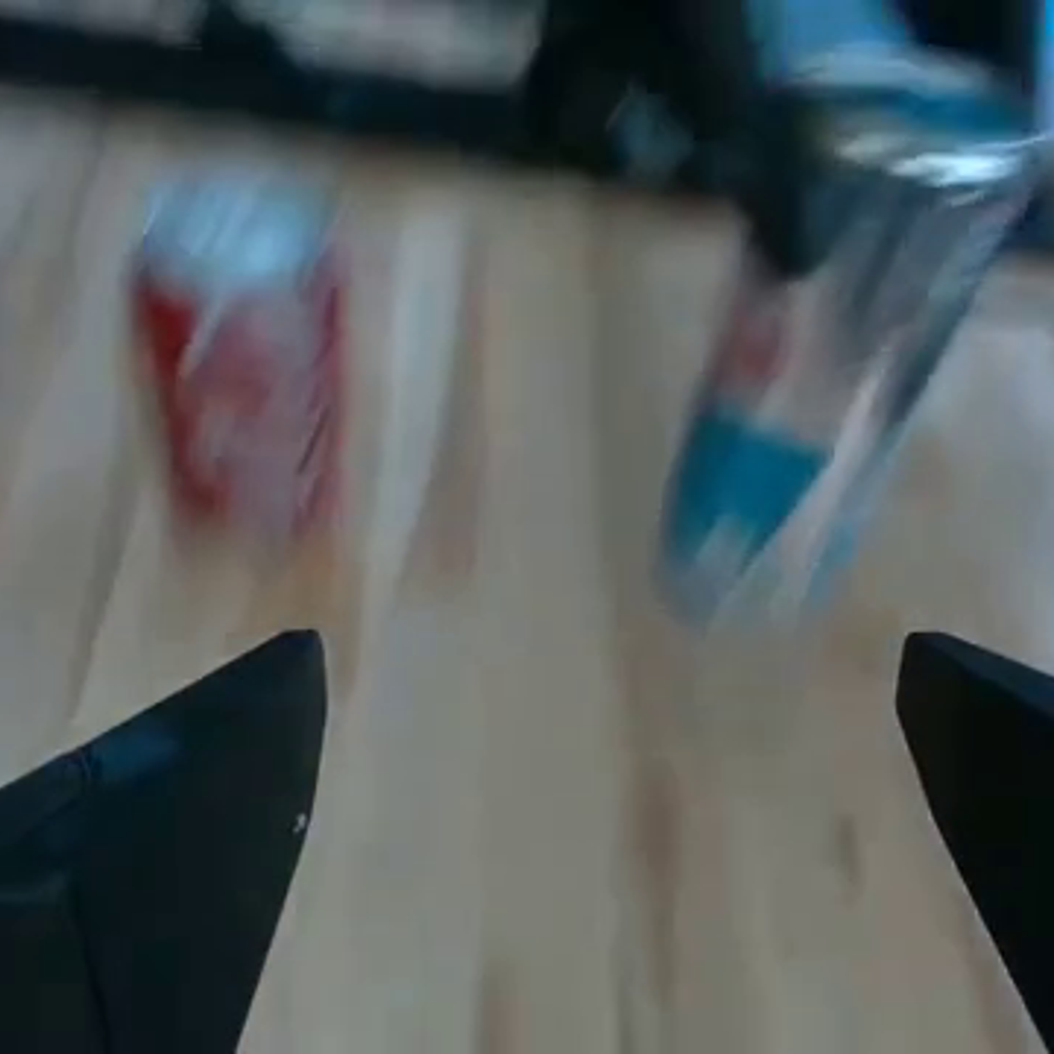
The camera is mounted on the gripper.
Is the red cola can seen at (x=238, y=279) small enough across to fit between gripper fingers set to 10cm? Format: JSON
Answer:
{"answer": true}
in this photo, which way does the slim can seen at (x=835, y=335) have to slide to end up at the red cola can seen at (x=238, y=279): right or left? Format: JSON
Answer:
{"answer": "left"}
